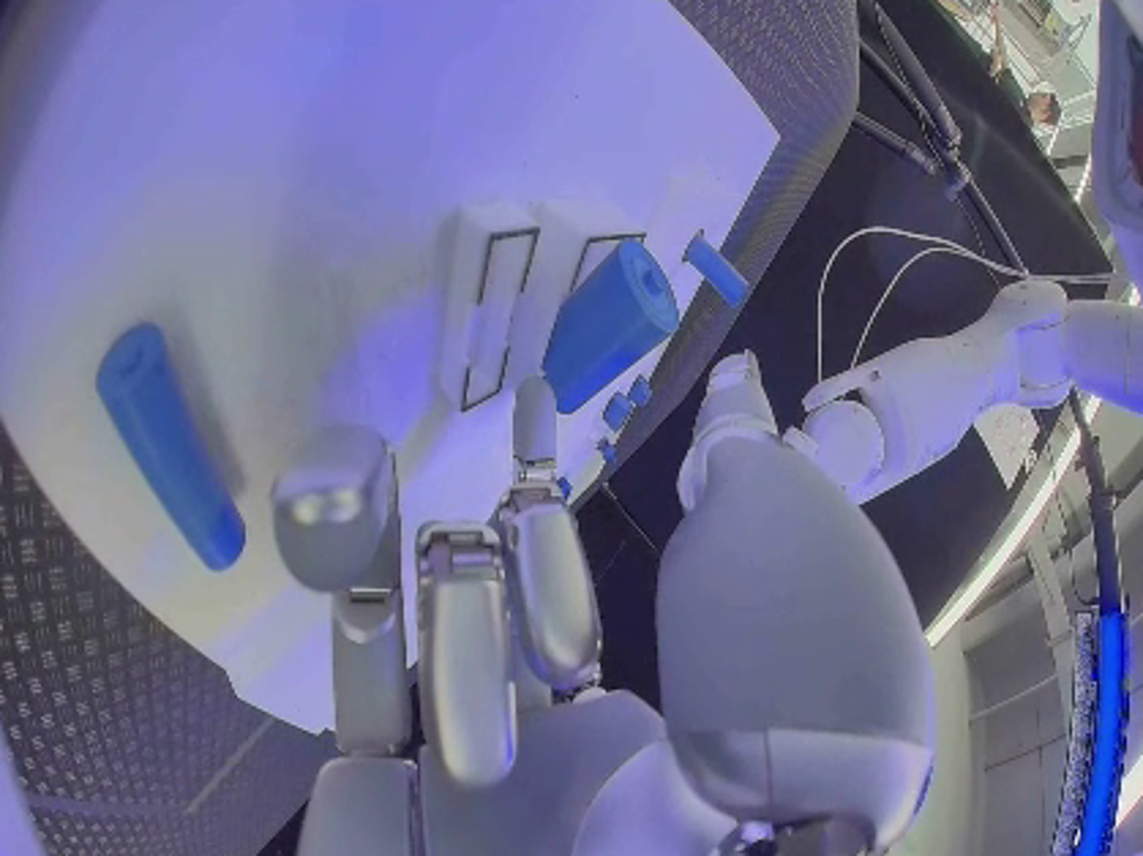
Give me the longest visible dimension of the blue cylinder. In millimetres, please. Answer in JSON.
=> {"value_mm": 51}
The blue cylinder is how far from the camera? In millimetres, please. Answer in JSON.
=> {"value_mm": 113}
